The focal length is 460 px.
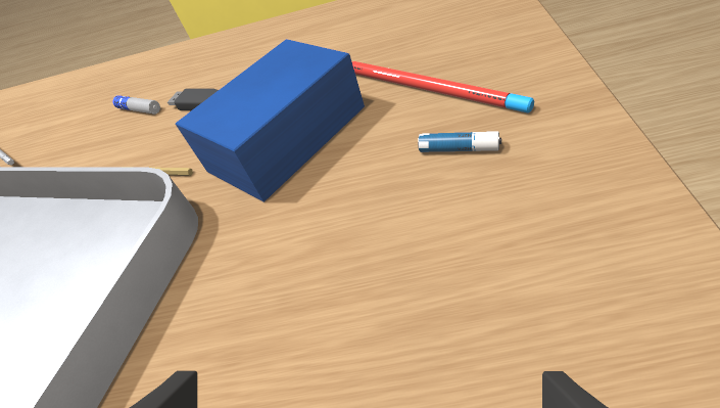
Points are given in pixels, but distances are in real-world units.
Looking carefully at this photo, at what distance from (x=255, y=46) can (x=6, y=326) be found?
0.899 feet

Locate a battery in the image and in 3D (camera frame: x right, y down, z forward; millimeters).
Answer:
(459, 141), at (55, -34, 253)

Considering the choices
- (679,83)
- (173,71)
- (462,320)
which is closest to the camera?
(462,320)

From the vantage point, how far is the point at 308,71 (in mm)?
278

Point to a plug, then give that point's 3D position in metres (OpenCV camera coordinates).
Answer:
(190, 97), at (-0.128, -0.080, 0.357)

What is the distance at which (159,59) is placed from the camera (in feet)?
1.435

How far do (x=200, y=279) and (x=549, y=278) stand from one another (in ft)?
0.560

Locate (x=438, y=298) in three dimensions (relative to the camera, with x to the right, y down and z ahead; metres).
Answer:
(0.035, 0.041, 0.203)

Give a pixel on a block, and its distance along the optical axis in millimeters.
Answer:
(274, 117), 255 millimeters

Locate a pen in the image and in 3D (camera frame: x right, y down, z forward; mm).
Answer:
(446,87), at (55, -73, 292)

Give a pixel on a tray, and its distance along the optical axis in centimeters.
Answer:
(42, 290), 26.2 centimeters

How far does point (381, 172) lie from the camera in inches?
10.43

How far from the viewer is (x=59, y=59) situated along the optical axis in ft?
7.425

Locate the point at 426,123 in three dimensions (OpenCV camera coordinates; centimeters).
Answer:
(4.1, -4.9, 28.5)

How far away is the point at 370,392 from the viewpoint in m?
0.183

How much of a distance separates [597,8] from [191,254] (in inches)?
64.13

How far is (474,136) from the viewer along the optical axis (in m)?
0.251

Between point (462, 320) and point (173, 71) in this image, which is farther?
point (173, 71)

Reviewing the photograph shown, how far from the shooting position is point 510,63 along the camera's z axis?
0.305 meters

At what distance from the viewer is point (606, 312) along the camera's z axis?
0.592ft

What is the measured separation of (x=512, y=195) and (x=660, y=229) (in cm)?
6.5
